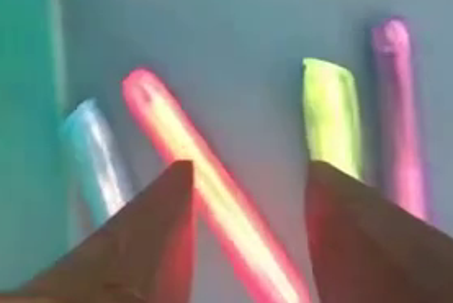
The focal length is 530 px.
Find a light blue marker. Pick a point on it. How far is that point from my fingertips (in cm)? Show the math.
Where the fingertips would meet: pixel (254, 183), depth ≈ 10.9 cm
Light blue marker: pixel (94, 159), depth ≈ 14.9 cm
Ahead = object depth − fingertip depth = 14.9 − 10.9 = 4.0 cm
Right of the fingertips ≈ -4.1 cm
Down from the fingertips ≈ 0.0 cm
Straight-line distance = √(ahead² + right² + down²) = √(4.0² + (-4.1)² + 0.0²) = 5.7 cm
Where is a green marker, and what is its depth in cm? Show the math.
Position in the image: (331, 115)
Edge pixels: (303, 121), (360, 117)
Size in pixels = √((360 − 303)² + (121 − 117)²) = 57 px
Actual size ≈ 1.6 cm
Distance = focal length × actual size ÷ size in pixels = 530 × 1.6 ÷ 57 = 14.9 cm
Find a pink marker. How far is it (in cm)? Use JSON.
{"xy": [218, 203], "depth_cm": 15.4}
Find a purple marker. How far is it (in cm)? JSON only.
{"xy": [396, 123], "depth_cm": 14.8}
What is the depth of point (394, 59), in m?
0.144
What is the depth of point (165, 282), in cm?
6.7
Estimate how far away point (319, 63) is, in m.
0.147
